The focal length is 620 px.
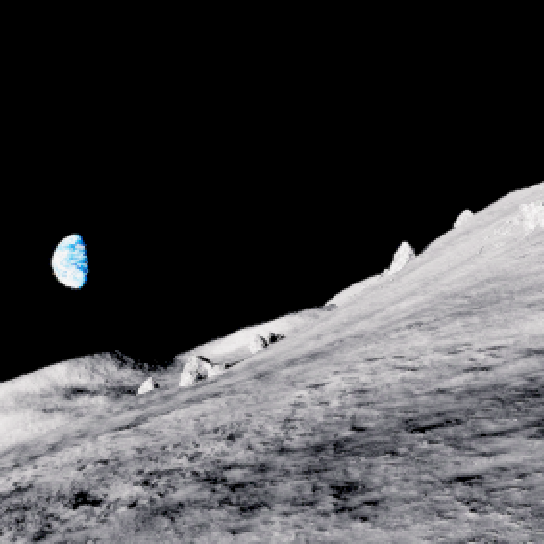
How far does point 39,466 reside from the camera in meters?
35.5

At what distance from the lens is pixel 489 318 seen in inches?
1026

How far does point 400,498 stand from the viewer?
8.44 meters

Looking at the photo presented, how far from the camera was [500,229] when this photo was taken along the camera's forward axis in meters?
58.9

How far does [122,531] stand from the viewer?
478 inches

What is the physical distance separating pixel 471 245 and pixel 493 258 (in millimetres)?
10712

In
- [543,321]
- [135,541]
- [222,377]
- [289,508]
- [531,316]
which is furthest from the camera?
[222,377]

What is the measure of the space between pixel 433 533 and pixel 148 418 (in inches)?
1482

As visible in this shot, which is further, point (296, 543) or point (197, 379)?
point (197, 379)

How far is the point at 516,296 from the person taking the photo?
2871cm

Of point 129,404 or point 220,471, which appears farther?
point 129,404

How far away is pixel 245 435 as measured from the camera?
19979 millimetres

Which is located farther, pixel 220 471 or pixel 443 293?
pixel 443 293

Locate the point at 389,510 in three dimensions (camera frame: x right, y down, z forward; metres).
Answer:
(1.60, 3.30, 8.10)

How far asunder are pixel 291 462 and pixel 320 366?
62.8 ft

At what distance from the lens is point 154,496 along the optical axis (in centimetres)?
1473

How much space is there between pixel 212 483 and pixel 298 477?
3.13m

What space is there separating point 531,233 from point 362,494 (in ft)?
152

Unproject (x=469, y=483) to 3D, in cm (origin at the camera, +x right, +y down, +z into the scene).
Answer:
(271, 293, 814)

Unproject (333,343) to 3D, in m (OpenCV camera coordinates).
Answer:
(4.52, 5.52, 45.11)

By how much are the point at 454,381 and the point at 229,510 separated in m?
8.24

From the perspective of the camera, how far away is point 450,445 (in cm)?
1049

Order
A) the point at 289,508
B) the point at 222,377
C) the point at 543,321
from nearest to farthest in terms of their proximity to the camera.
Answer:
the point at 289,508, the point at 543,321, the point at 222,377
